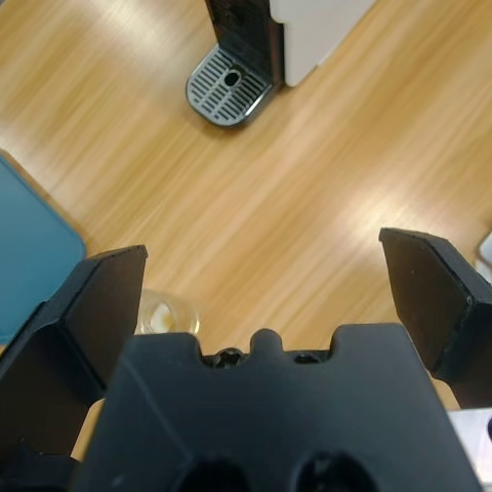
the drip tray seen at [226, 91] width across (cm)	8.3
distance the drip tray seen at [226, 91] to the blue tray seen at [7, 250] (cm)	32.6
